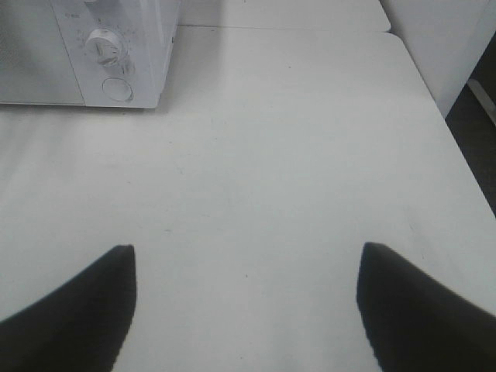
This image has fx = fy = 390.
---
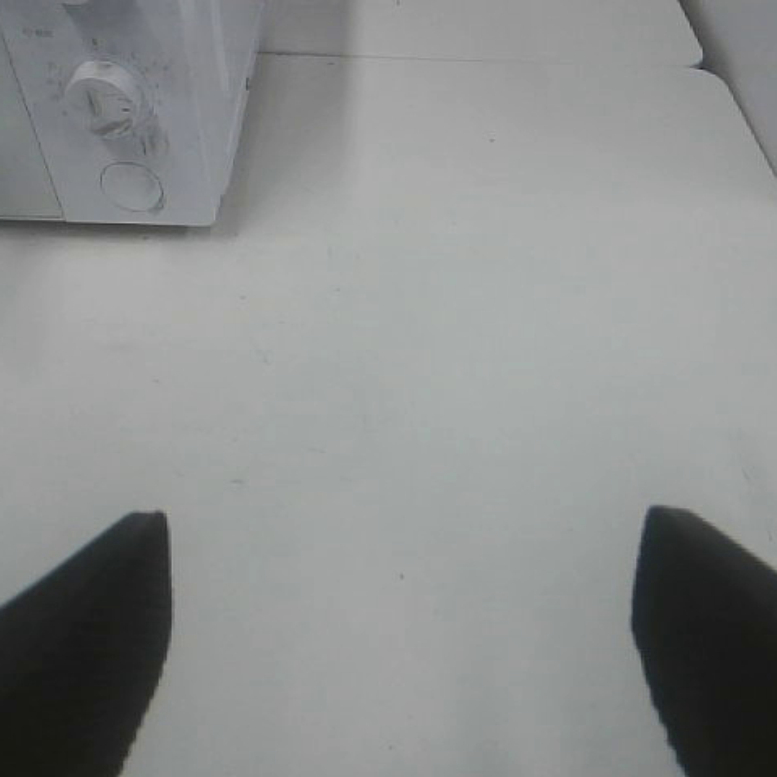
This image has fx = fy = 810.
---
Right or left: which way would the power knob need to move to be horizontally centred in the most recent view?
right
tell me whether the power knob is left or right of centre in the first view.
left
